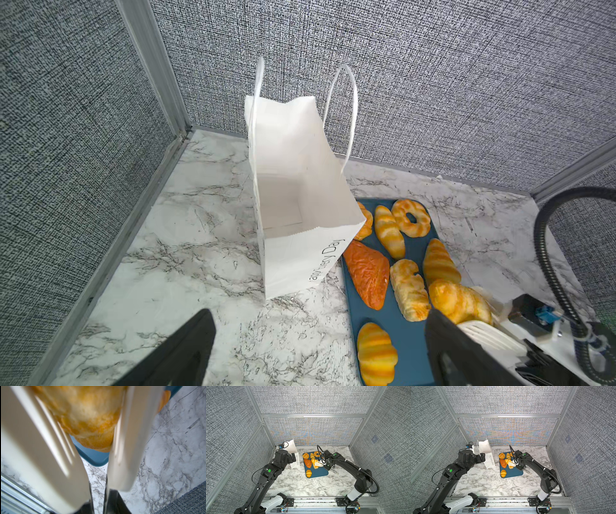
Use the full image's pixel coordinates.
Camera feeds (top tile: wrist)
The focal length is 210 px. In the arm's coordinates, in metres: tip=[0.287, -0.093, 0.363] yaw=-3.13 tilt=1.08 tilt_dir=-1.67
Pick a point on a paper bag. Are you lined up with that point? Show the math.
Paper bag: at (293, 261)
Spot straight below the gripper: (276, 348)
Error right in the image: about 0.005 m
Error up in the image: about 0.084 m
Image right, in the arm's axes = (cos(yaw), sin(yaw)) = (cos(-3.13), sin(-3.13)) = (-1.000, -0.012)
Image up, in the arm's axes = (-sin(yaw), cos(yaw)) = (0.012, -1.000)
Move = error right * image right + error up * image up = 0.005 * (-1.000, -0.012) + 0.084 * (0.012, -1.000) = (-0.004, -0.084) m
Target = tip + move = (0.287, -0.093) + (-0.004, -0.084) = (0.283, -0.177) m
Length of the move = sqrt((-0.004)^2 + (-0.084)^2) = 0.084 m
Lined up (within 0.02 m)? 0.084 >= 0.02, so no
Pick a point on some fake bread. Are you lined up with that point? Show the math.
Fake bread: at (409, 290)
Spot straight below the gripper: (276, 348)
Error right in the image: about 0.252 m
Error up in the image: about 0.089 m
Image right, in the arm's axes = (cos(yaw), sin(yaw)) = (cos(-3.13), sin(-3.13)) = (-1.000, -0.012)
Image up, in the arm's axes = (-sin(yaw), cos(yaw)) = (0.012, -1.000)
Move = error right * image right + error up * image up = 0.252 * (-1.000, -0.012) + 0.089 * (0.012, -1.000) = (-0.251, -0.092) m
Target = tip + move = (0.287, -0.093) + (-0.251, -0.092) = (0.036, -0.185) m
Length of the move = sqrt((-0.251)^2 + (-0.092)^2) = 0.267 m
Lined up (within 0.02 m)? 0.267 >= 0.02, so no
